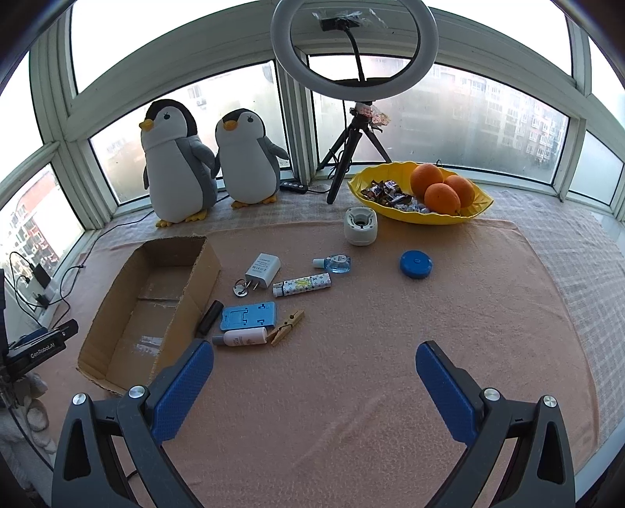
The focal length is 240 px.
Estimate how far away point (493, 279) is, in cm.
31.3
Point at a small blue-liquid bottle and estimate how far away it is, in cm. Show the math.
Location: (339, 263)
Endpoints: (313, 263), (350, 263)
Size in the image = 350 - 313 = 37 px
Real size ≈ 5.5 cm
Distance = focal length × real size / size in the image = 240 × 5.5 / 37 = 35.7 cm
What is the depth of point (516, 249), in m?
0.35
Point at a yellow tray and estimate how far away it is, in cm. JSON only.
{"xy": [398, 172], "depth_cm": 49.4}
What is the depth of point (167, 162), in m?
0.41
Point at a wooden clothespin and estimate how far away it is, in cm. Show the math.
Location: (276, 335)
Endpoints: (270, 340), (303, 310)
Size in the image = √((303 - 270)² + (340 - 310)²) = 45 px
Real size ≈ 5.7 cm
Distance = focal length × real size / size in the image = 240 × 5.7 / 45 = 30.4 cm
